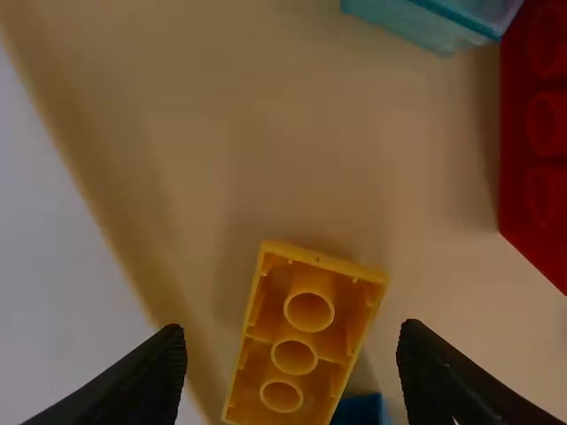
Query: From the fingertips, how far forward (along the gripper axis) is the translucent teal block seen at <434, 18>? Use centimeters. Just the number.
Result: 0.8
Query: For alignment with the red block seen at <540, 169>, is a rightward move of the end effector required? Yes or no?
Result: yes
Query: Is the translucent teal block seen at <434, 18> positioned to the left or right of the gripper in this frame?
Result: right
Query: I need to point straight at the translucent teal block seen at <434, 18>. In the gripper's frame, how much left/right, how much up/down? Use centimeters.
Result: right: 2.8, up: 7.8
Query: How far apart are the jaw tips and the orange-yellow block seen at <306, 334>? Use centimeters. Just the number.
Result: 0.4
